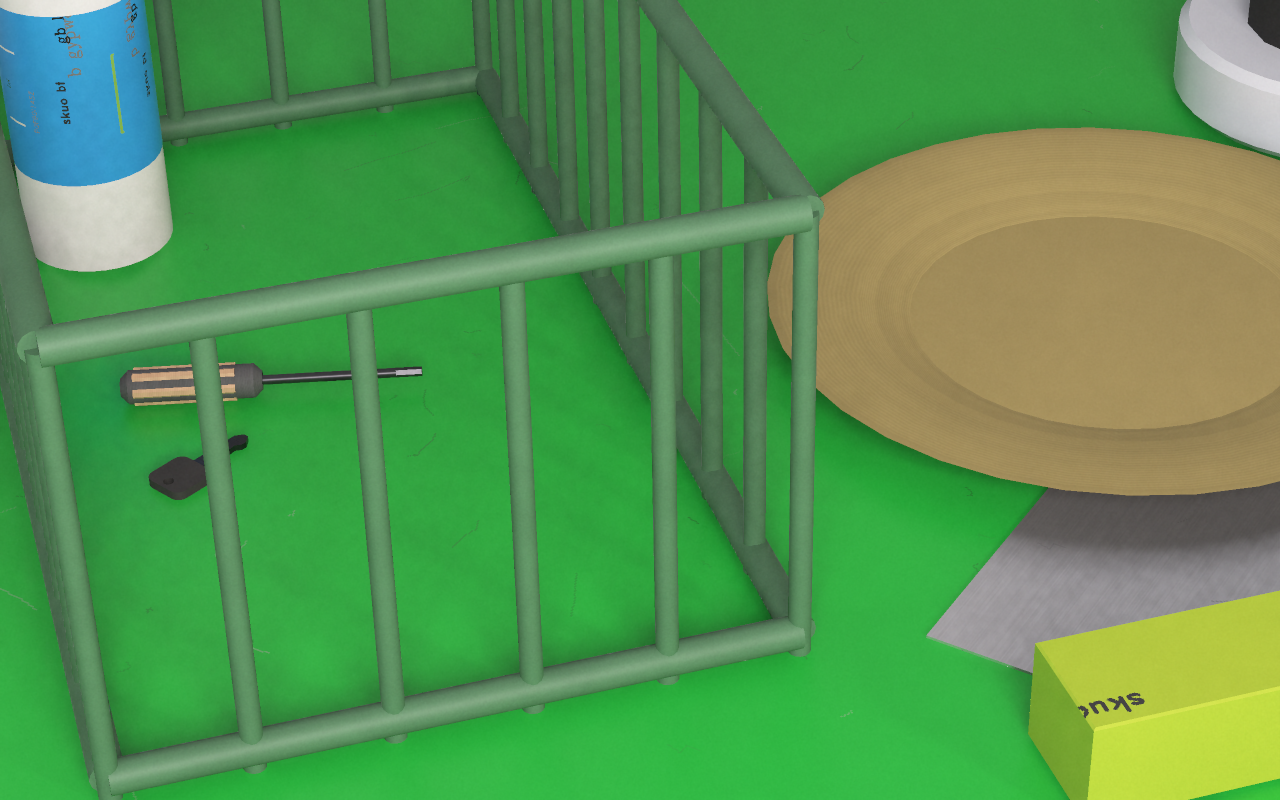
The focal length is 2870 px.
The scene depth at the key near (187, 473) is 41.1 inches.
The range from the camera to the plate near (1058, 308) is 44.2 inches.
The spot at pixel (580, 145) has a depth from the camera of 49.1 inches.
The estimated depth of the screwdriver near (233, 377) from the camera is 42.5 inches.
